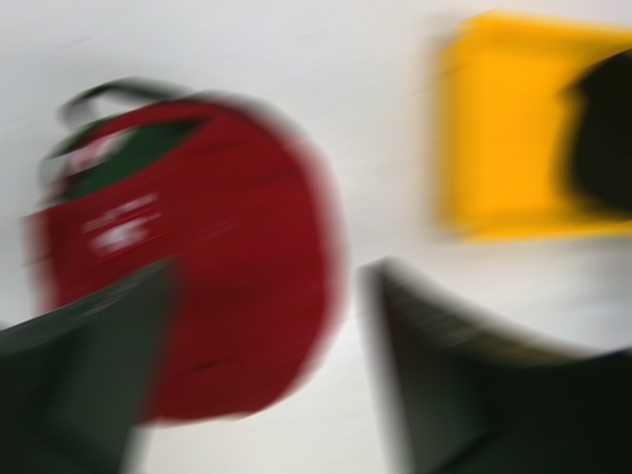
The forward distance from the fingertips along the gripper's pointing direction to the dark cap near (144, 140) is 9.7 cm.
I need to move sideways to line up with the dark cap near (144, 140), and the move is 7.2 cm to the left.
